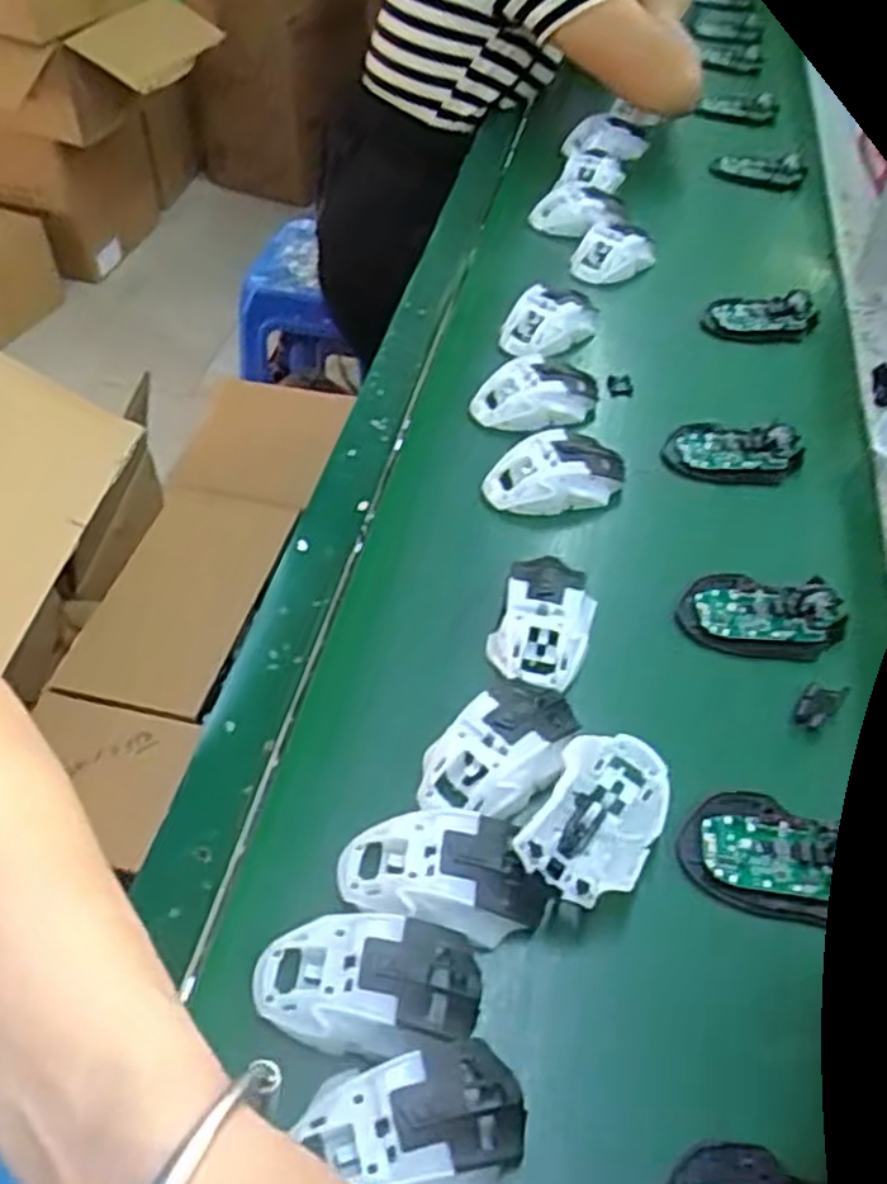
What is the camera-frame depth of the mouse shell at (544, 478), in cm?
71.2
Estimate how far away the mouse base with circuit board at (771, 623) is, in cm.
63.6
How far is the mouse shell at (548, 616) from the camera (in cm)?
61.9
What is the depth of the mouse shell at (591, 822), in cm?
51.5
